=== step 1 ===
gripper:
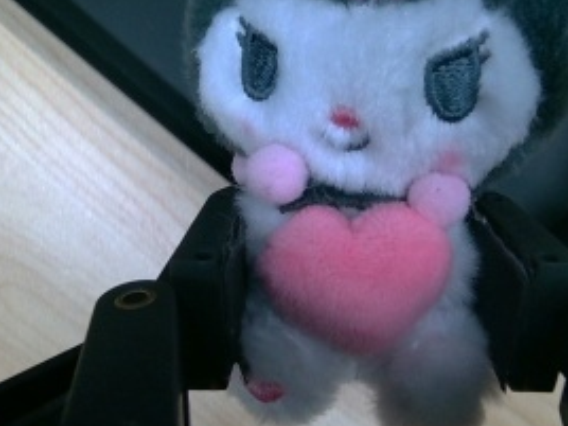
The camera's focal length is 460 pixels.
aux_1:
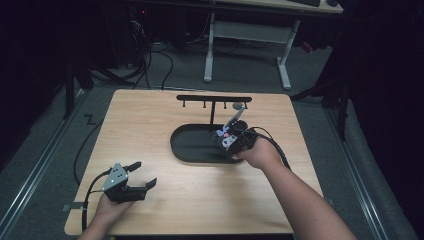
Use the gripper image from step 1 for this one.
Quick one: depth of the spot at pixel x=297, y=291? ~6.6 cm
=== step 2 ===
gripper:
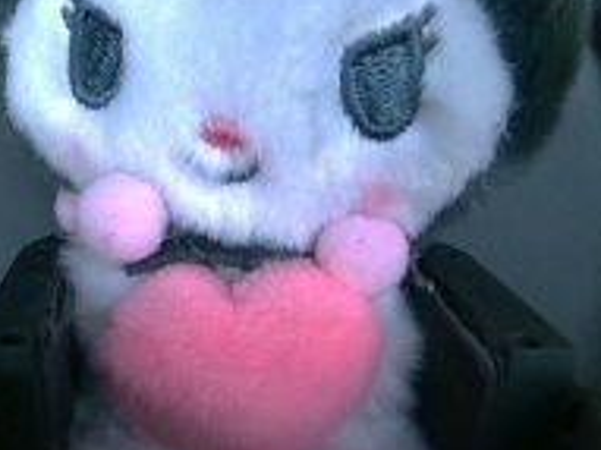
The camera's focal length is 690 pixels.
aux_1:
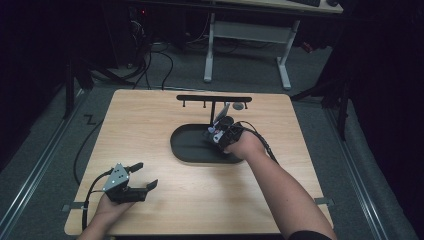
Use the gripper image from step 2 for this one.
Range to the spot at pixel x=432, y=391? ~8.4 cm
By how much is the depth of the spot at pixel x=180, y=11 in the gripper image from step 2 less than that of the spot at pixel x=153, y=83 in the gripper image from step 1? 11.4 cm
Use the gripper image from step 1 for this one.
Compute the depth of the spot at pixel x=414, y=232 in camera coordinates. ~6.3 cm
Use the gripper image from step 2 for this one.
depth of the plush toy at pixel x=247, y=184 ~6.3 cm
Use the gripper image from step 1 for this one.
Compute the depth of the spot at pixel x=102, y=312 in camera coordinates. ~6.5 cm
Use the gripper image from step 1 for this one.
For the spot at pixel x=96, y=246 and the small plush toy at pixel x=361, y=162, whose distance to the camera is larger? the spot at pixel x=96, y=246
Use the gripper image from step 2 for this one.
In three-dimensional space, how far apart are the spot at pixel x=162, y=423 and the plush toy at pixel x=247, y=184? ~2.4 cm
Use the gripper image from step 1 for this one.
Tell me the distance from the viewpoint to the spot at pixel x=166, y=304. ~6.7 cm
